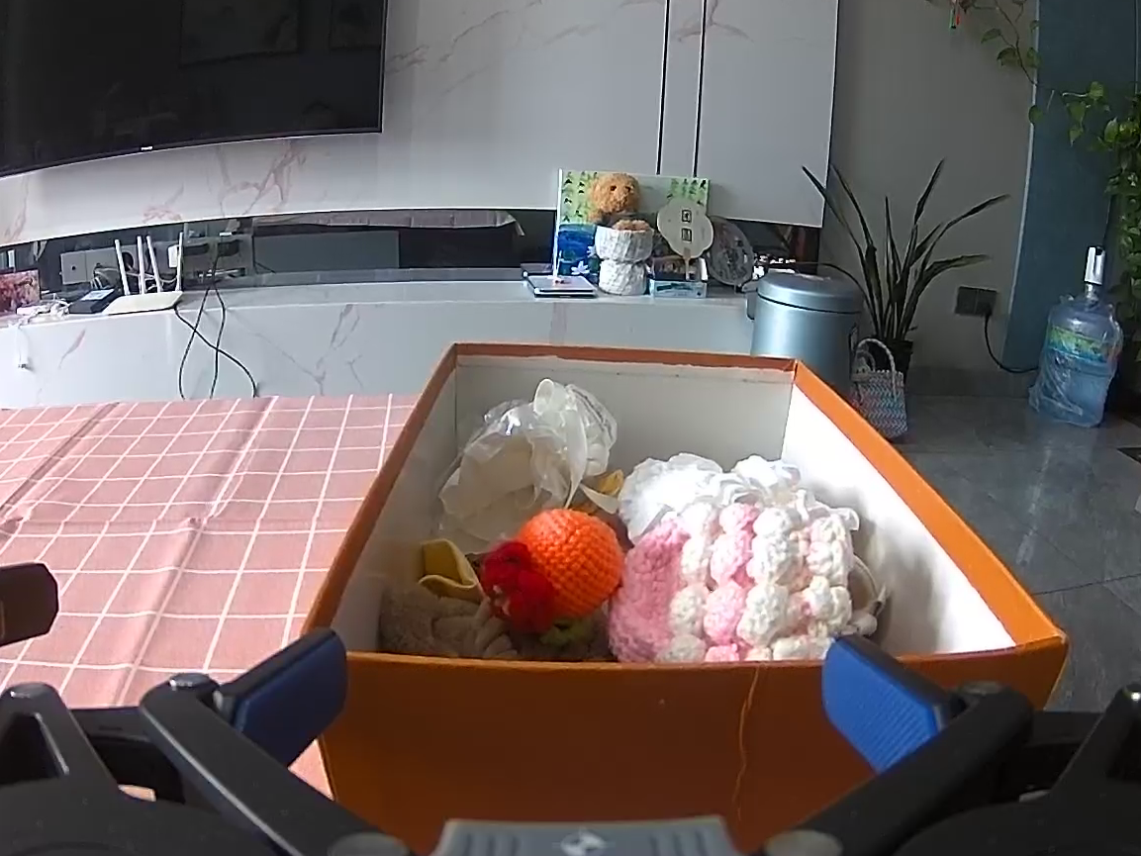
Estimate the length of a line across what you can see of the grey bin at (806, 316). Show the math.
True span ≈ 22.3 cm
Edge pixels: (754, 323), (853, 339)
Apparent span = √((853 − 754)² + (339 − 323)²) = 100 px
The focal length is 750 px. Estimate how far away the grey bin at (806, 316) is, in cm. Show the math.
Depth = focal length × true span ÷ apparent span = 750 × 22.3 ÷ 100 = 167.2 cm
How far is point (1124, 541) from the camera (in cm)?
129.7
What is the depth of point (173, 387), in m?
1.567
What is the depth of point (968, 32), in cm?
174.9
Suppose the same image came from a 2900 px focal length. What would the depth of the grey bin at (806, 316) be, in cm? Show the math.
Depth = focal length × true span ÷ apparent span = 2900 × 22.3 ÷ 100 = 646.7 cm
